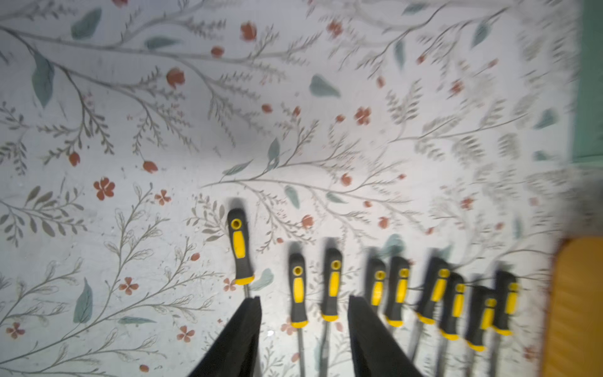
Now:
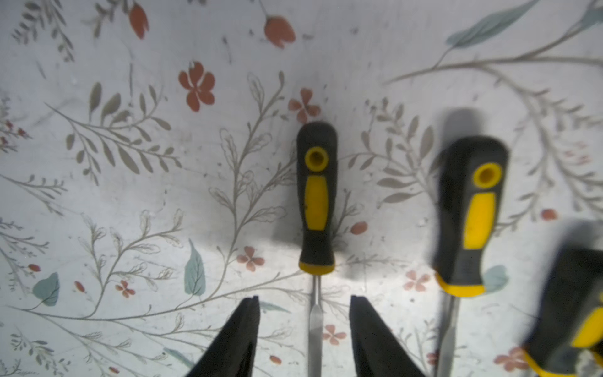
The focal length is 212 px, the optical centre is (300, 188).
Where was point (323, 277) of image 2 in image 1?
[177, 291]
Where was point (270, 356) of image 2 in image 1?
[140, 366]
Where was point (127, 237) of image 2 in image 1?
[31, 284]
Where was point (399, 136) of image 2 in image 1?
[209, 209]
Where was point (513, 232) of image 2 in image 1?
[268, 250]
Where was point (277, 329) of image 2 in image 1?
[146, 338]
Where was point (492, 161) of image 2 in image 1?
[237, 218]
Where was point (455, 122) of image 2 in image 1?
[232, 203]
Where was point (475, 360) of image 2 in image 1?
[271, 331]
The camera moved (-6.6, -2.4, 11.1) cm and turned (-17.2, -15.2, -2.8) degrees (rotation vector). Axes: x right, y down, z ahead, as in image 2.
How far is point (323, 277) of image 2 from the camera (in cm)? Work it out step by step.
Same point in image 1: (177, 291)
Lens distortion: small, but non-square pixels can throw off triangulation
Depth: about 10.5 cm
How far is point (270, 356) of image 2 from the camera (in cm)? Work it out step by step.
Same point in image 1: (140, 366)
Lens distortion: small, but non-square pixels can throw off triangulation
Depth: about 12.6 cm
